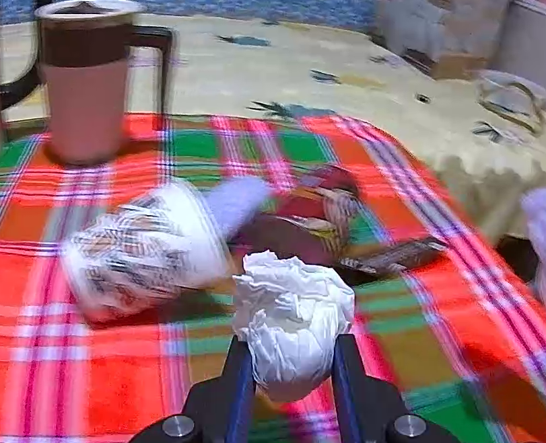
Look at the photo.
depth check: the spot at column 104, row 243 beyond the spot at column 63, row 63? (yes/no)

no

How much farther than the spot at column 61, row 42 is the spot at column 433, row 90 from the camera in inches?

30.2

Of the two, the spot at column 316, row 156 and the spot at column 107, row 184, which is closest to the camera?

spot at column 107, row 184

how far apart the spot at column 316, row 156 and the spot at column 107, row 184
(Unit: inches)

7.8

